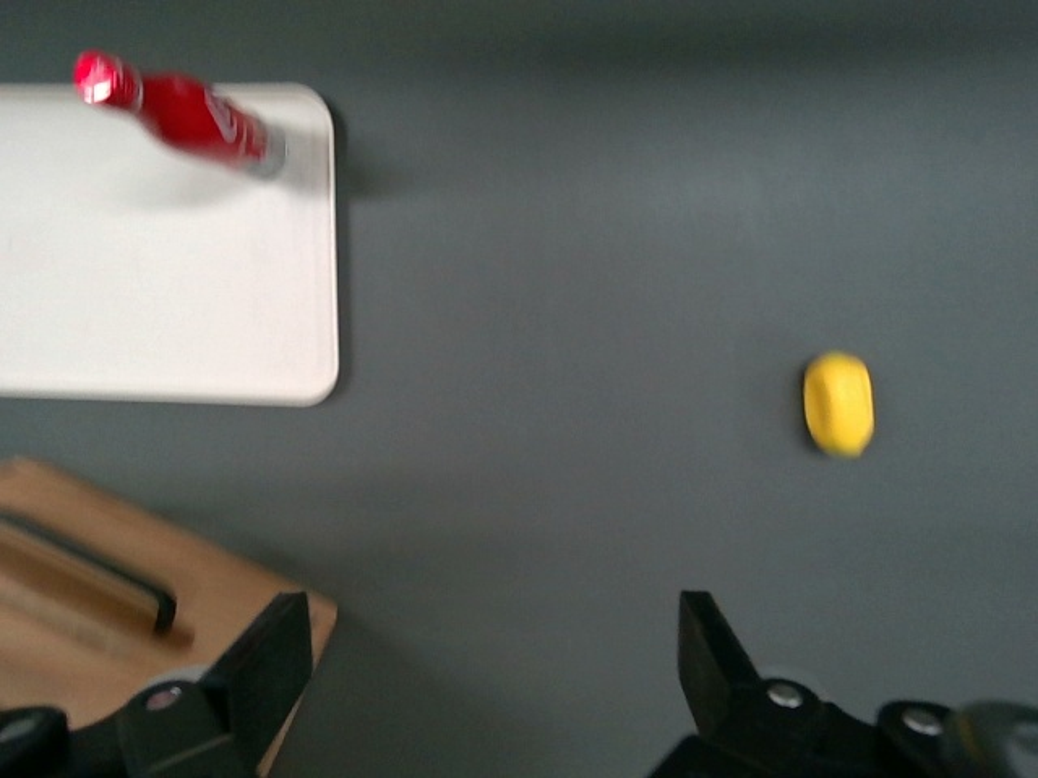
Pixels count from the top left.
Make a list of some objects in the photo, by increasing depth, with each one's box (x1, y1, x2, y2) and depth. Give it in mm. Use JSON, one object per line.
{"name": "red bottle", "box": [73, 52, 285, 177], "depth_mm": 414}
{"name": "yellow oval object", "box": [803, 352, 874, 457], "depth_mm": 507}
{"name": "white tray", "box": [0, 84, 339, 405], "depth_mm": 563}

